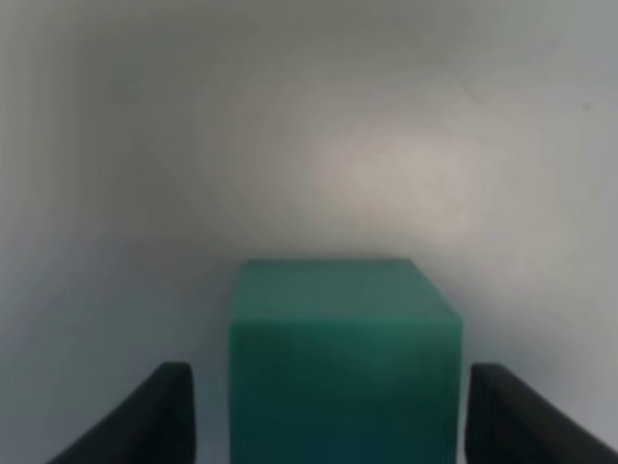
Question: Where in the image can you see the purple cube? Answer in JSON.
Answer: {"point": null}

Question: Point to a teal cube, then give the depth in cm. Answer in JSON.
Answer: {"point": [344, 363], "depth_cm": 11}

Question: What depth would a depth sensor at the camera report for the point at (452, 79), in cm? Answer in JSON.
Answer: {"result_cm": 13}

